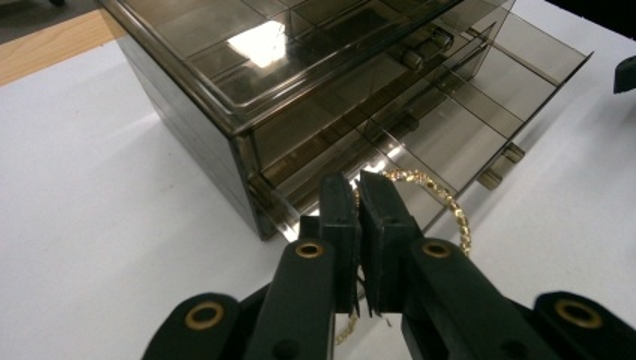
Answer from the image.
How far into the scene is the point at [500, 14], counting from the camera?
approximately 9.3 inches
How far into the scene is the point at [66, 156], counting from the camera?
approximately 9.1 inches
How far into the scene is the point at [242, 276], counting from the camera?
approximately 7.6 inches
